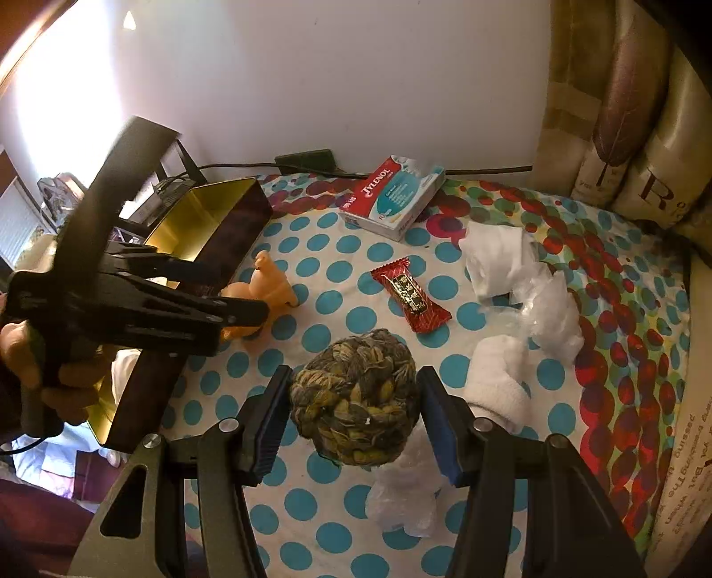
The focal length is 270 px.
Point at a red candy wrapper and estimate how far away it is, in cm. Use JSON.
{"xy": [426, 315], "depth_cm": 18.8}
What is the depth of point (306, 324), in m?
0.222
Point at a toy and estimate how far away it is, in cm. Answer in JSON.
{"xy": [268, 282], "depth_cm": 20.3}
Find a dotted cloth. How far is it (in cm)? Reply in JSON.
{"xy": [307, 514], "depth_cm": 14.0}
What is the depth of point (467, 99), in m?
0.210
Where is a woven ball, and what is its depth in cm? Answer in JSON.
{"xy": [354, 398], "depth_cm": 9.0}
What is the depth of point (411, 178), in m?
0.258
